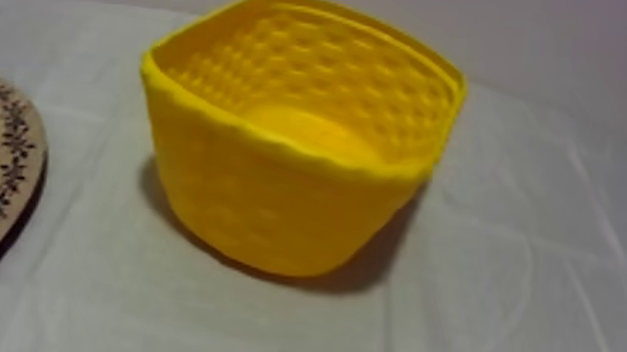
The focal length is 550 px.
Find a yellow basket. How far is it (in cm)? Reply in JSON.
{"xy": [305, 101], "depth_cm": 46.3}
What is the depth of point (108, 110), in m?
0.424
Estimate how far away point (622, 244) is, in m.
0.469
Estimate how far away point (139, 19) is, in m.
0.547
